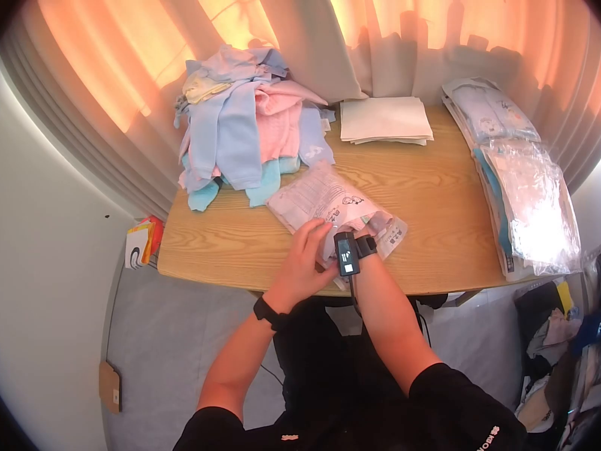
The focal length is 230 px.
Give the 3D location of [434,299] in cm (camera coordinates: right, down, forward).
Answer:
(40.4, 22.8, 58.6)

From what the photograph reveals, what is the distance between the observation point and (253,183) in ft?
1.928

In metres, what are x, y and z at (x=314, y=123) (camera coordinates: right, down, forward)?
(0.037, -0.284, 0.595)

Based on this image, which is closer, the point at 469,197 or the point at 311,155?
the point at 469,197

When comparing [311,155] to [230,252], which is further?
[311,155]

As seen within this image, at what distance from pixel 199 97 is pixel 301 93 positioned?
0.909 feet

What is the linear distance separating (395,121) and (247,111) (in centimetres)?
40.0

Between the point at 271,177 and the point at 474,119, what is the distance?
597mm

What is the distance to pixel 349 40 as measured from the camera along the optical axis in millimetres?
451

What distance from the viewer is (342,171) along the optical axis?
56.8cm

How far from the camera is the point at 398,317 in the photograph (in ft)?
1.057

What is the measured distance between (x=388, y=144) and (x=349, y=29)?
34.5 cm

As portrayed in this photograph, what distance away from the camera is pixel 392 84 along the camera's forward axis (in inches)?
23.06

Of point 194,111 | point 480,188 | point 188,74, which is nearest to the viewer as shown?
point 480,188

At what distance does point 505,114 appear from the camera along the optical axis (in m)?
0.403

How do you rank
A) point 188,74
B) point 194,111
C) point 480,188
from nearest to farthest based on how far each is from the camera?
1. point 480,188
2. point 194,111
3. point 188,74

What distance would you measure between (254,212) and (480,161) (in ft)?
1.915

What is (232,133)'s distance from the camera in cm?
49.3

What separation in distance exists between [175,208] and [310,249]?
1.630 ft

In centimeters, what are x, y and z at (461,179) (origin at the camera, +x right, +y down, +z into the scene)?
(40.7, -11.4, 47.0)

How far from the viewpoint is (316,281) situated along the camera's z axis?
0.386 meters

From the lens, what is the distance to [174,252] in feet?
1.907
